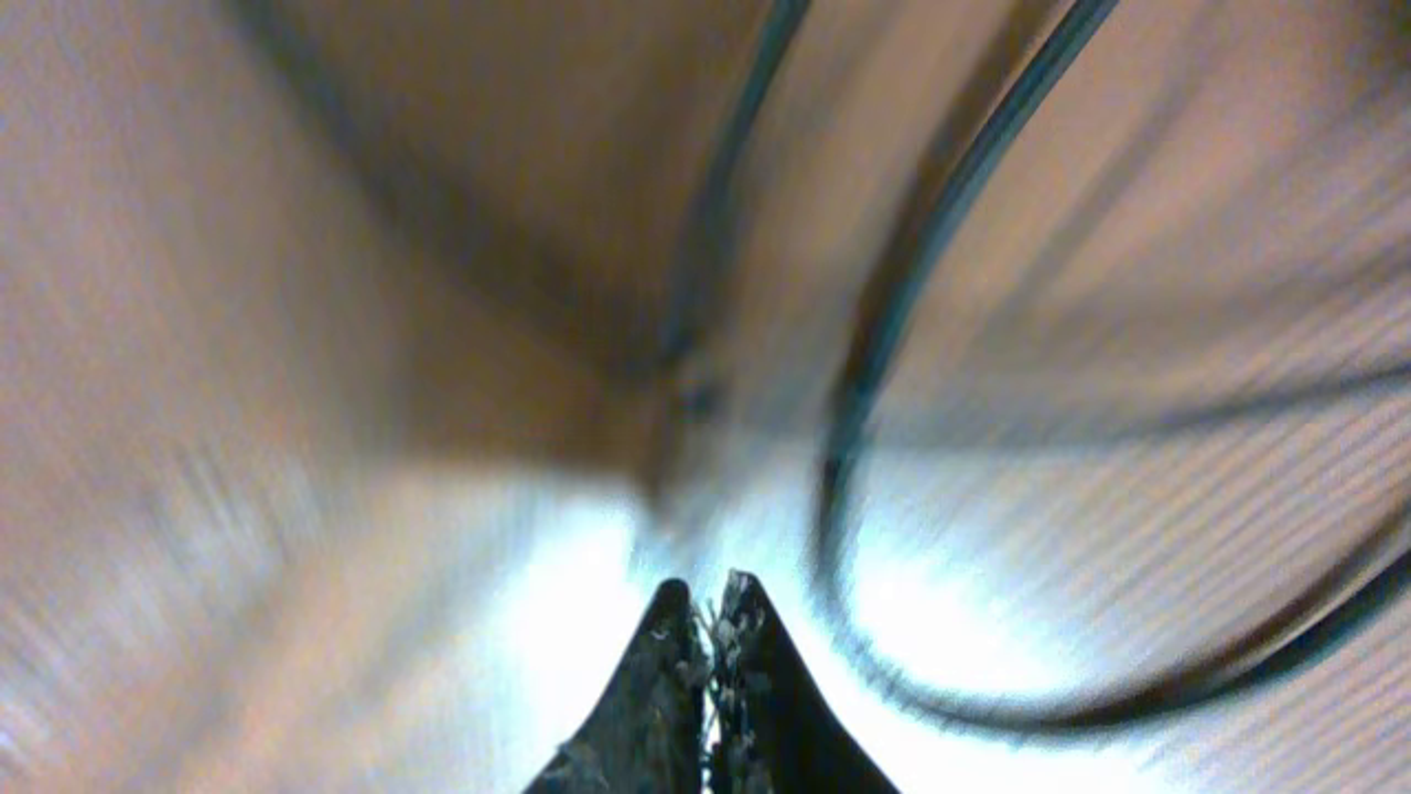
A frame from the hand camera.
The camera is 108 mm above the work surface.
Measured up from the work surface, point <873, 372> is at 0 mm.
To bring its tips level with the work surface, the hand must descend 25 mm.
